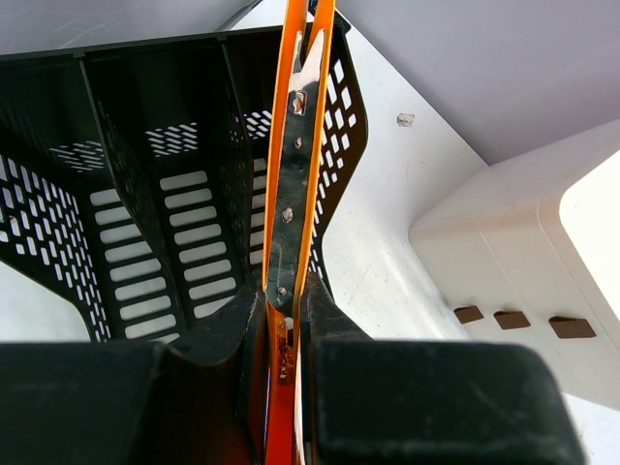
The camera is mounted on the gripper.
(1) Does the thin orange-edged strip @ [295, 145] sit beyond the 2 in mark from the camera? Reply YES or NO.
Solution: YES.
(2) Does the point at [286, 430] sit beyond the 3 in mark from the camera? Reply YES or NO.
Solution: YES.
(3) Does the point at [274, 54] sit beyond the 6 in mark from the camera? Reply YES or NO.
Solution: YES.
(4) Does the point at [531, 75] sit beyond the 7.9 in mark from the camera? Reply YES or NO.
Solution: YES.
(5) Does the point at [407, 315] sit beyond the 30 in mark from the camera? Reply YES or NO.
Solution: NO.
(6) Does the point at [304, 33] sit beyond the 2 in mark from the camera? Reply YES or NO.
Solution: YES.
